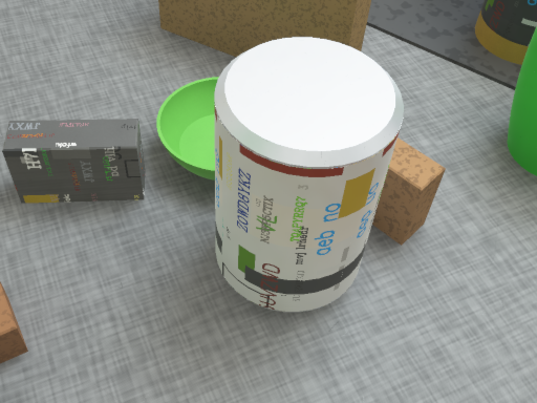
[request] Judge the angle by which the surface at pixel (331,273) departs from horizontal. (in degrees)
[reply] 90°
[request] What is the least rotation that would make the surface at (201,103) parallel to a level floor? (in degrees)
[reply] 58°
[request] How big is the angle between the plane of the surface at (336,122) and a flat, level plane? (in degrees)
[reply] 0°
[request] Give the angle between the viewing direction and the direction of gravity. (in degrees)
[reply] 40°
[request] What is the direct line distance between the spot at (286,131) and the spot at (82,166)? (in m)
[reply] 0.137 m
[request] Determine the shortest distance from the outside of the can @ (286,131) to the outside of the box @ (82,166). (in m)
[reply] 0.047 m
